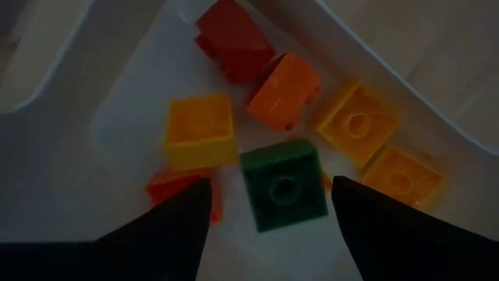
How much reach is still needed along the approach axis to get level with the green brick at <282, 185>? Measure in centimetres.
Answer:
About 0.7 cm
